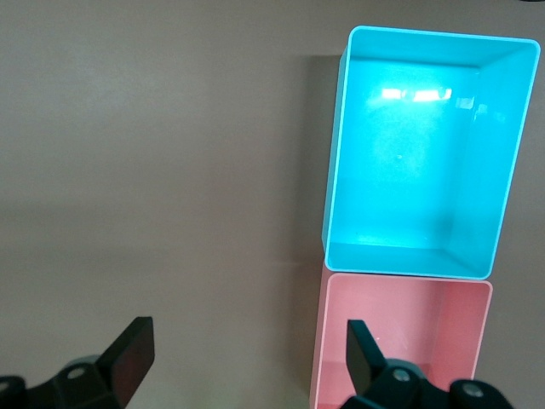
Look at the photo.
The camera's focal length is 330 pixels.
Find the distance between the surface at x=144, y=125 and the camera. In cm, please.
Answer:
About 51.9 centimeters.
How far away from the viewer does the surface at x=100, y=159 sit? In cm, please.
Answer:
About 52.9 centimeters.
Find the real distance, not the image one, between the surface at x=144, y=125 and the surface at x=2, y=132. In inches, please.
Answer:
About 9.0 inches.
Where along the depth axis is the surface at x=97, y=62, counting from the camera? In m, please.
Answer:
About 0.499 meters.
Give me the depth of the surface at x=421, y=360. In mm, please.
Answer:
About 603 millimeters.
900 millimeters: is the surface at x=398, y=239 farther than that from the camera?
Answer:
No.
